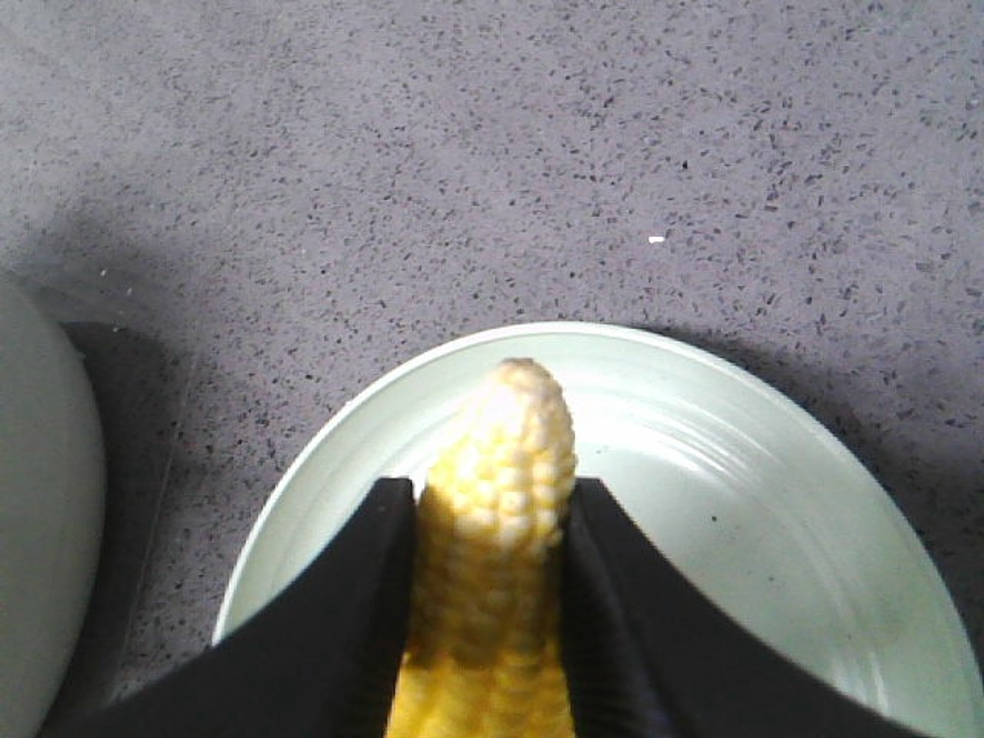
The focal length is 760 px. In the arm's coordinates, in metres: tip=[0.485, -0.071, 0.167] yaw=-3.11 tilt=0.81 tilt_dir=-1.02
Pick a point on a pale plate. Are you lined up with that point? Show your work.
Pale plate: at (749, 495)
Spot straight below the gripper: (492, 536)
Gap right in the picture ≈ 0.026 m
Gap up in the picture ≈ 0.015 m
Picture right, in the arm's axes = (cos(yaw), sin(yaw)) = (cos(-3.11), sin(-3.11)) = (-1.000, -0.032)
Picture up, in the arm's axes = (-sin(yaw), cos(yaw)) = (0.032, -1.000)
Move = gap right · picture right + gap up · picture up = 0.026 · (-1.000, -0.032) + 0.015 · (0.032, -1.000) = (-0.026, -0.016) m
Target = tip + move = (0.485, -0.071) + (-0.026, -0.016) = (0.459, -0.087) m
Distance to move = √((-0.026)² + (-0.016)²) = 0.031 m
Lined up (within 0.02 m)? 0.031 ≥ 0.02, so no
